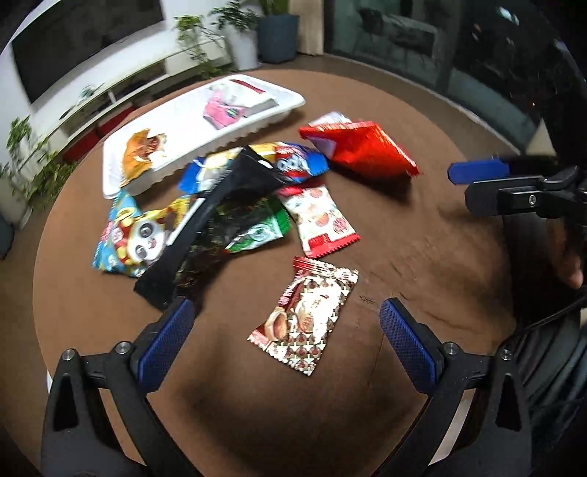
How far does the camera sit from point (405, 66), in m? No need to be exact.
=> The camera is 1.64 m from point (405, 66).
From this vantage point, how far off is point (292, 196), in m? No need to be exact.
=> It's 0.20 m away.
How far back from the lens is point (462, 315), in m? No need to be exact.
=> The camera is 0.14 m from point (462, 315).
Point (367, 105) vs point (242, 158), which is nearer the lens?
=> Point (242, 158) is closer.
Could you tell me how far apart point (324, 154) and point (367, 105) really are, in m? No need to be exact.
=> Somewhere around 0.22 m.
